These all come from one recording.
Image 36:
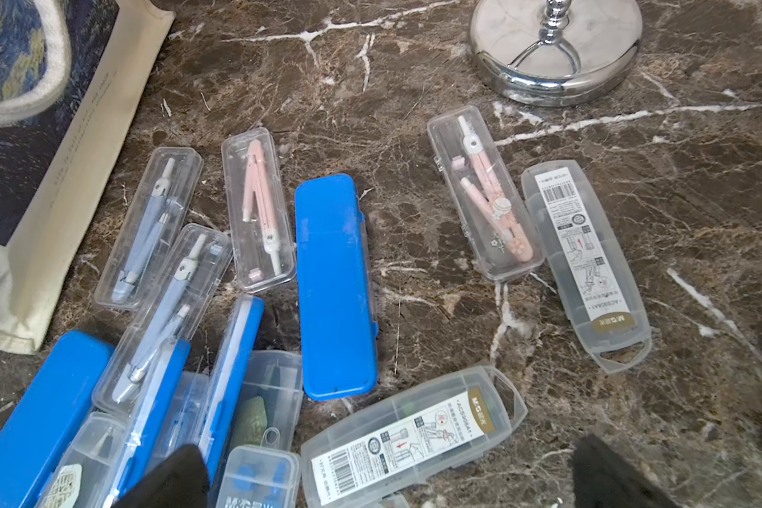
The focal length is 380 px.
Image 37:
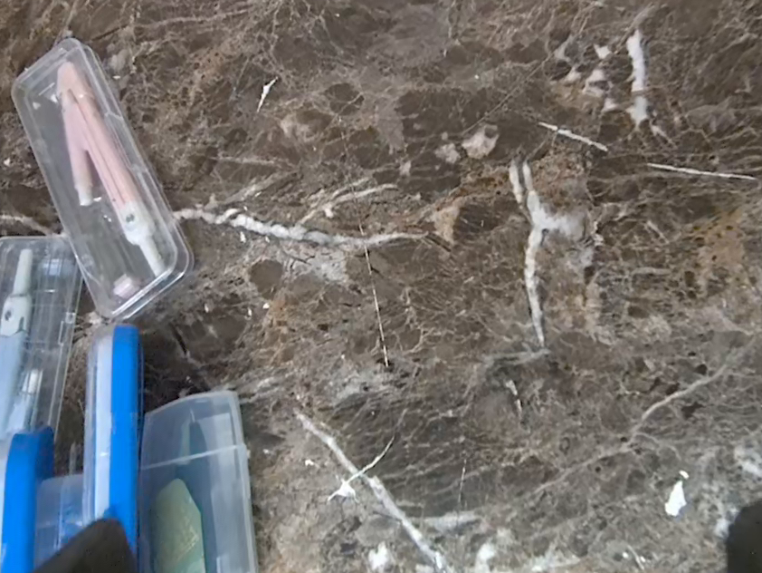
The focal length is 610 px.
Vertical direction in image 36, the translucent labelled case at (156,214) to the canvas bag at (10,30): up.
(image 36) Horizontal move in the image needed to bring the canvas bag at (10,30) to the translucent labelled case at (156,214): right.
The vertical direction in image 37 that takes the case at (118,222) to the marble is up.
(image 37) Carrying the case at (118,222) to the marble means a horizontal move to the right in the frame.
